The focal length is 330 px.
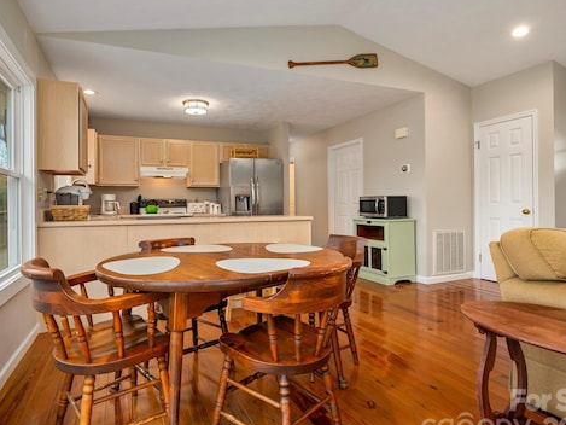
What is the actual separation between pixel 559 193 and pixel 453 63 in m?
1.95

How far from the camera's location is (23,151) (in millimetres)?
2400

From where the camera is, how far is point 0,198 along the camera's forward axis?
2.09 meters

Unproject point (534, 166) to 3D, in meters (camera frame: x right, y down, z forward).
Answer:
(2.94, -0.56, 4.28)

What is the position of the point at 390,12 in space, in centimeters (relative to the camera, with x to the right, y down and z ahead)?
(112, -213, 362)

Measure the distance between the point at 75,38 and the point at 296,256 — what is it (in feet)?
8.69

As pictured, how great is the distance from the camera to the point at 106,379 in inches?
76.8

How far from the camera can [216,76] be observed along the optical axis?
3592 millimetres

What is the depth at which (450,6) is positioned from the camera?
11.5 feet

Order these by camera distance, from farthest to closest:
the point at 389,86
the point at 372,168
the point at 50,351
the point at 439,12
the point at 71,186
the point at 372,168
the point at 389,86
the point at 439,12
the point at 71,186
the point at 50,351

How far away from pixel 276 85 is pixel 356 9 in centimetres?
112

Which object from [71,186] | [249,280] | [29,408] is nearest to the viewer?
[249,280]

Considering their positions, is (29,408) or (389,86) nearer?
(29,408)

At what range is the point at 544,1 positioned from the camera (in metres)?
3.33

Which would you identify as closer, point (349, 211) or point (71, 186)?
point (71, 186)

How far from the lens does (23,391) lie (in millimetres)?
1779

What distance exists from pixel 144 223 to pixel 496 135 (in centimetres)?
449

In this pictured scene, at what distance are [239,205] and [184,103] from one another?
70.8 inches

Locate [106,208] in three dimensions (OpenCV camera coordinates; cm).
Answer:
(-265, -7, 475)

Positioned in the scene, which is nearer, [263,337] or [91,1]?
[263,337]

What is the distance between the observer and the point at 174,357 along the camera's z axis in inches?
52.4

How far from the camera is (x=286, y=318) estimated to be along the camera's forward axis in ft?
6.30

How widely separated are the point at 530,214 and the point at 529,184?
36 cm
